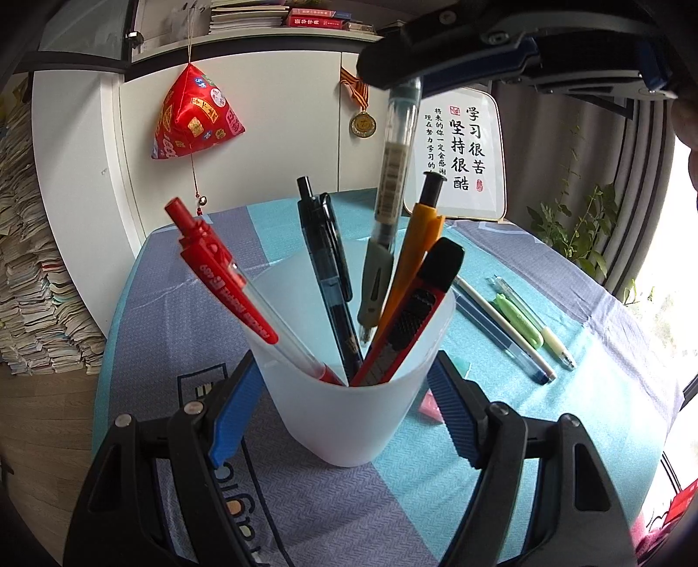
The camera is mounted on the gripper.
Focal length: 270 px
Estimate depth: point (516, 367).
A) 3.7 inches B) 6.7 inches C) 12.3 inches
B) 6.7 inches
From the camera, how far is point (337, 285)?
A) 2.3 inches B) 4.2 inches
B) 4.2 inches
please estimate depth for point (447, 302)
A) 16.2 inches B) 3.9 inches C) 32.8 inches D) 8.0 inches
B) 3.9 inches
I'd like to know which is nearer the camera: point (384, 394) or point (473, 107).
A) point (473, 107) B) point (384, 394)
B) point (384, 394)
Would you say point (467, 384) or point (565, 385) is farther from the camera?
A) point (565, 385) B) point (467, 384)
A) point (565, 385)
